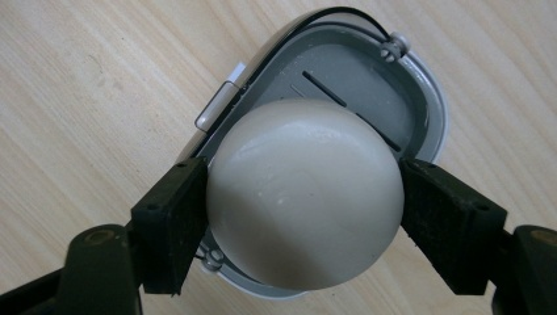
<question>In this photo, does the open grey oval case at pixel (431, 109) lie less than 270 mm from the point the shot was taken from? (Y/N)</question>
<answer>Y</answer>
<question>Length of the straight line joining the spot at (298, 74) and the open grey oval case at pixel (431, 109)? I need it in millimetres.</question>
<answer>59 mm</answer>
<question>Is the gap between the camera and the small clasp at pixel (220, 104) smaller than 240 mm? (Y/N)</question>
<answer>Y</answer>
